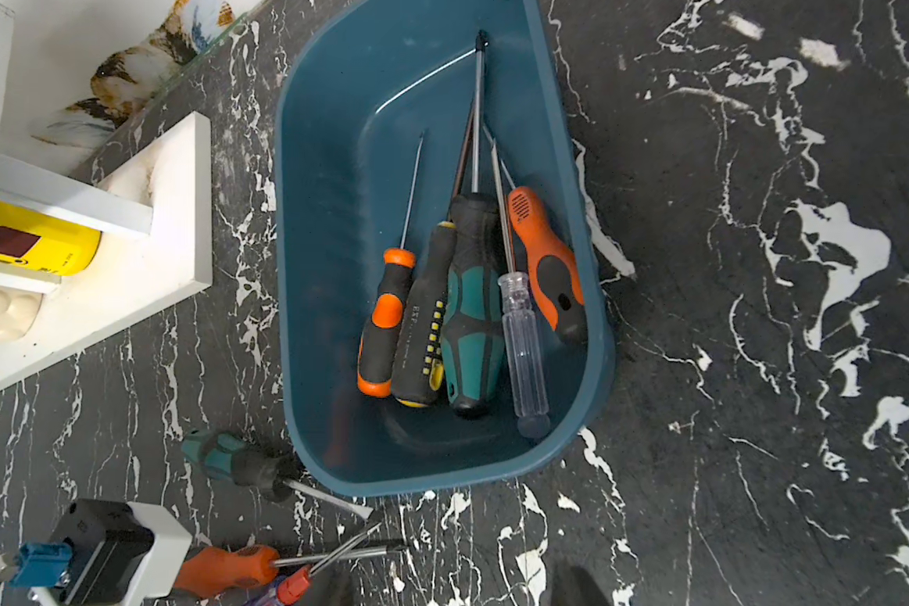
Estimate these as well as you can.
- Determine if the screwdriver at (384, 325) is positioned left of the end effector.
- yes
- Robot self-check: advance 8 centimetres in gripper direction; still short of the screwdriver at (384, 325)?
- yes
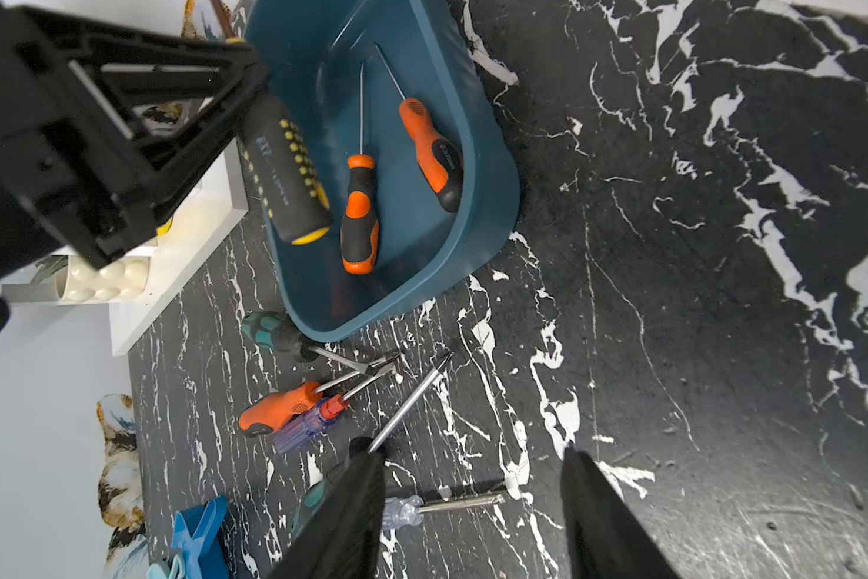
- Determine if the screwdriver at (358, 223) is positioned left of the end effector.
- yes
- Robot self-check: advance 40 centimetres in gripper direction; still short of the screwdriver at (358, 223)?
- no
